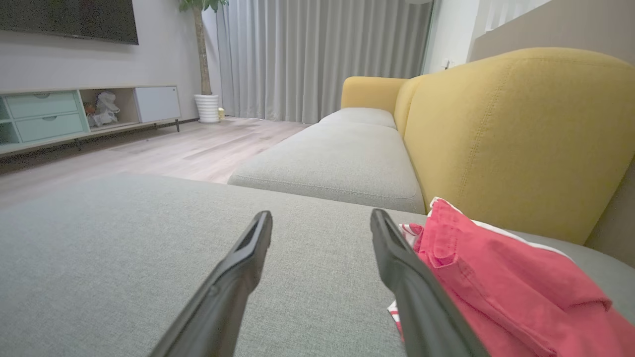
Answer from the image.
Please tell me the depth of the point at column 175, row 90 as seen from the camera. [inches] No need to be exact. 101 in.
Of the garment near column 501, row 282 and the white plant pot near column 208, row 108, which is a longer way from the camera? The white plant pot.
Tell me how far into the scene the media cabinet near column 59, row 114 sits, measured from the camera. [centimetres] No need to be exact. 164 cm.
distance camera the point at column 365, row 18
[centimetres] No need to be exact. 314 cm.
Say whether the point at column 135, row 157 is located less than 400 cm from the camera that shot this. Yes.
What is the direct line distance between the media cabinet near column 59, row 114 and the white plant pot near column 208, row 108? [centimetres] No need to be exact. 181 cm.
